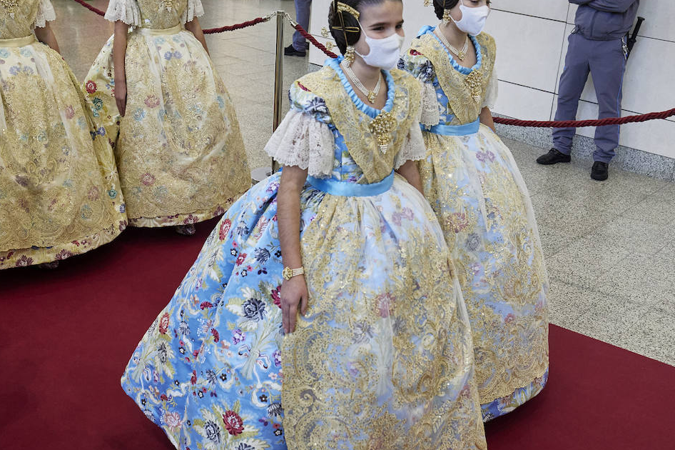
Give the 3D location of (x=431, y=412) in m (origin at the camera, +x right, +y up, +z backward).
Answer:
(0.27, -0.55, -2.38)

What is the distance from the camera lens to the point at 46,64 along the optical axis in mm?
3798

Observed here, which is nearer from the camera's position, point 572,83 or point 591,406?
point 591,406

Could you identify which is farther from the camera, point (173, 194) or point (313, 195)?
point (173, 194)

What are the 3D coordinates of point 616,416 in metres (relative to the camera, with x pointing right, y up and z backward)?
(1.06, -0.73, -3.10)

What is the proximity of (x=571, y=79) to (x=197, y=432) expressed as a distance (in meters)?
4.29

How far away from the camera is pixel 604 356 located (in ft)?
11.5

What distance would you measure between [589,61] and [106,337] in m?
3.88

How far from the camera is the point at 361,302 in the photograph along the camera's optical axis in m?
2.16

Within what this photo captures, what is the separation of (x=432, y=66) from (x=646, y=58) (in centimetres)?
342

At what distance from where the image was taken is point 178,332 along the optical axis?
2.57m

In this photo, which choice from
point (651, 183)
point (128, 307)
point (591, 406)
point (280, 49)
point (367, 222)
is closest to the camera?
point (367, 222)

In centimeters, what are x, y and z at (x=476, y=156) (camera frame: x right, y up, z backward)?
(50, 25, -289)

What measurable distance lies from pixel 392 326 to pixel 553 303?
6.39ft

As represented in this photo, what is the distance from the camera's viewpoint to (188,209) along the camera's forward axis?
431 cm

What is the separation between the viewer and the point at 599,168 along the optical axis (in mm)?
5672

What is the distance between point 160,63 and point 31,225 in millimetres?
1043

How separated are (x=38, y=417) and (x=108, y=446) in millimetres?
329

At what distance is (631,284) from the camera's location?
4151 mm

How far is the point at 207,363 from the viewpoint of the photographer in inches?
92.9

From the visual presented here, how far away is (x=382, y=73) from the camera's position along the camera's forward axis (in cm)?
235

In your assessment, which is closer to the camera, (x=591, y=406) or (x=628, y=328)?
(x=591, y=406)

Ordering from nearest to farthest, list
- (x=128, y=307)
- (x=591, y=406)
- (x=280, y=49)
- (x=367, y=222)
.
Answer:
(x=367, y=222), (x=591, y=406), (x=128, y=307), (x=280, y=49)
